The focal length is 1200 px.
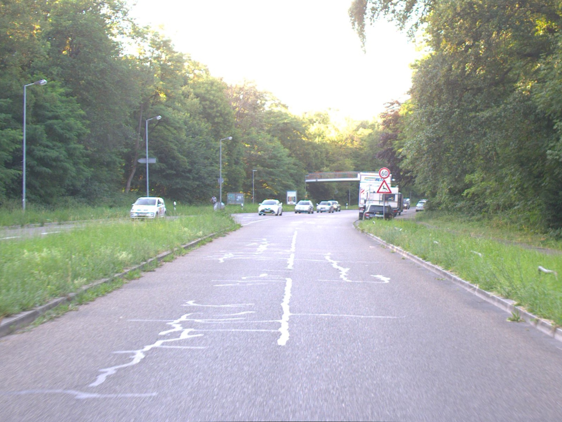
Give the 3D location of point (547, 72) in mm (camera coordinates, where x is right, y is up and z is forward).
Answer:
(8643, 4452, 38904)

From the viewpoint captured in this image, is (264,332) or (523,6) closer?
(264,332)

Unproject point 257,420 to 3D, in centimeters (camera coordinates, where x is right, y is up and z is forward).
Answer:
(-16, -142, 823)

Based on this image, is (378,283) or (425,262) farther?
(425,262)

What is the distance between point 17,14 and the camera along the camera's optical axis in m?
72.3

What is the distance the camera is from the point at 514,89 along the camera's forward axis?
42512mm

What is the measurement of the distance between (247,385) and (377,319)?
18.4ft

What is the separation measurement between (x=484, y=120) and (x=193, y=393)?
3298cm

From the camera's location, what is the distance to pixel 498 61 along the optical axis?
40.3 m

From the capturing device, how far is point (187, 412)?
8.44 m

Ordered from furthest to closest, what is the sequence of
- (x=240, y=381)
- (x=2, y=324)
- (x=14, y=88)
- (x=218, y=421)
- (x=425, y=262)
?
(x=14, y=88), (x=425, y=262), (x=2, y=324), (x=240, y=381), (x=218, y=421)

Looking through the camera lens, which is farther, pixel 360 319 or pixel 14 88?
pixel 14 88

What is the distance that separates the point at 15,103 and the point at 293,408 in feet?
229

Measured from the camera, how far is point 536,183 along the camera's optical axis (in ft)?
154

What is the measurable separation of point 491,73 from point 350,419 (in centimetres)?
3363

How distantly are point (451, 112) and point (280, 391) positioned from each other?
109ft

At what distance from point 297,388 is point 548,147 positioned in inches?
1421

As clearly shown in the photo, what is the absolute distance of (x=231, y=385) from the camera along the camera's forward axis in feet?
31.9

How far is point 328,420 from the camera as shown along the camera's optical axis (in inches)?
323

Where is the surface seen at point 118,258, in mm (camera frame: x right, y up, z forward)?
(-2958, -860, 21895)

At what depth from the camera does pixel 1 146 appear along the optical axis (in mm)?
69423

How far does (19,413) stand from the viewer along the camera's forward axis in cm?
844

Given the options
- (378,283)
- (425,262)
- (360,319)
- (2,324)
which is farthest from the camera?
(425,262)
